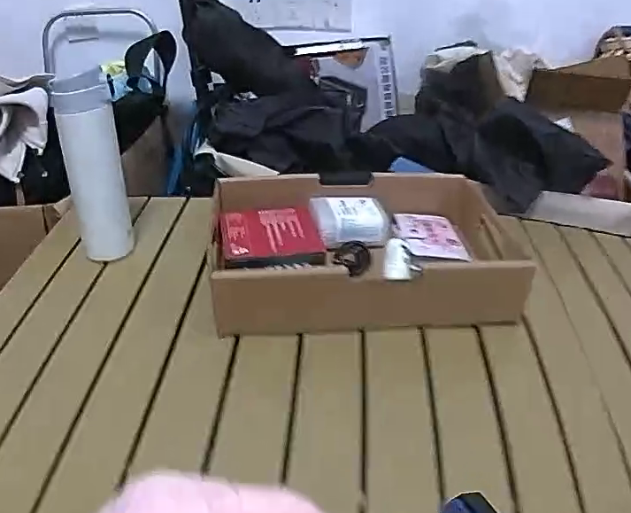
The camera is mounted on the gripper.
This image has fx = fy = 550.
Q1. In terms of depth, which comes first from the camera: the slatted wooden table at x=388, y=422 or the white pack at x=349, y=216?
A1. Measured from the camera, the closer of the slatted wooden table at x=388, y=422 and the white pack at x=349, y=216 is the slatted wooden table.

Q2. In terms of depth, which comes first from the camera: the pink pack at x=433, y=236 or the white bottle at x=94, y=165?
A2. Measured from the camera, the closer of the pink pack at x=433, y=236 and the white bottle at x=94, y=165 is the white bottle.

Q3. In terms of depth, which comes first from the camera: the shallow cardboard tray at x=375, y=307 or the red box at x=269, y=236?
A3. Measured from the camera, the closer of the shallow cardboard tray at x=375, y=307 and the red box at x=269, y=236 is the shallow cardboard tray.

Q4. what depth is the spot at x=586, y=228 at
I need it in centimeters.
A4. The estimated depth of the spot at x=586, y=228 from the camera is 75.7 centimeters.

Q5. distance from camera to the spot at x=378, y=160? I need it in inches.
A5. The z-distance from the camera to the spot at x=378, y=160 is 34.8 inches.

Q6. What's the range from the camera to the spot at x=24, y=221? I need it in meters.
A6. Along the camera's viewing axis, the spot at x=24, y=221 is 0.712 meters out.

